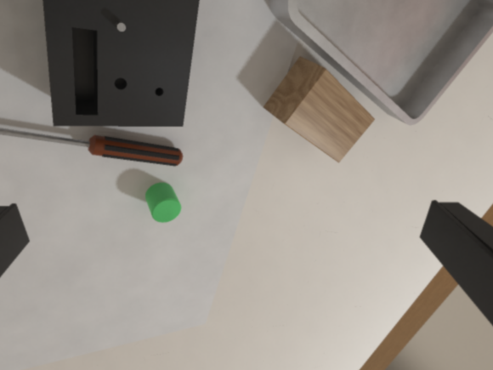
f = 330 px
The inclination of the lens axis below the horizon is 45 degrees.
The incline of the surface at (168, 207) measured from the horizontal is 0 degrees.
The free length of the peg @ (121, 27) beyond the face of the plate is 0.7 centimetres.
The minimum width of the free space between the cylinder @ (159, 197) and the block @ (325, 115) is 11.5 centimetres.
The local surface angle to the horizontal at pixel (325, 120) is 0 degrees.
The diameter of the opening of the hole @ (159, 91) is 0.6 centimetres.
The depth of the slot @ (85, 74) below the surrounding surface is 2.3 centimetres.
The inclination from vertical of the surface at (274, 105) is 0 degrees.
